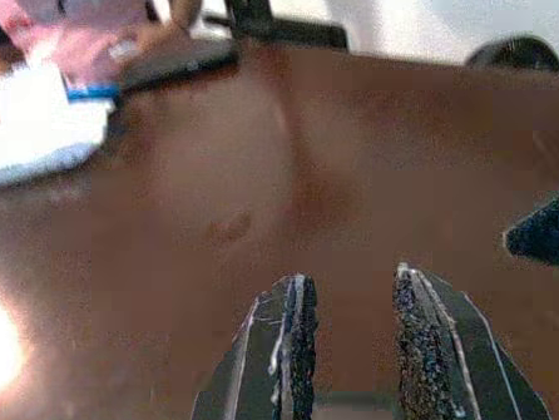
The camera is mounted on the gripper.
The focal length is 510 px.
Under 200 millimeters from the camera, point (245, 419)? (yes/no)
Yes.

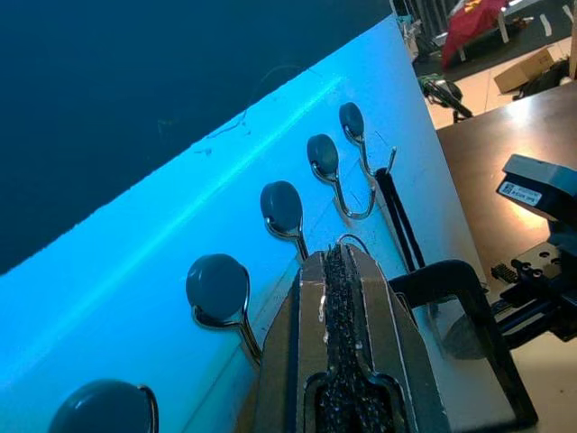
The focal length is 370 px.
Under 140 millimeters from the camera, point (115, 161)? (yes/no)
Yes.

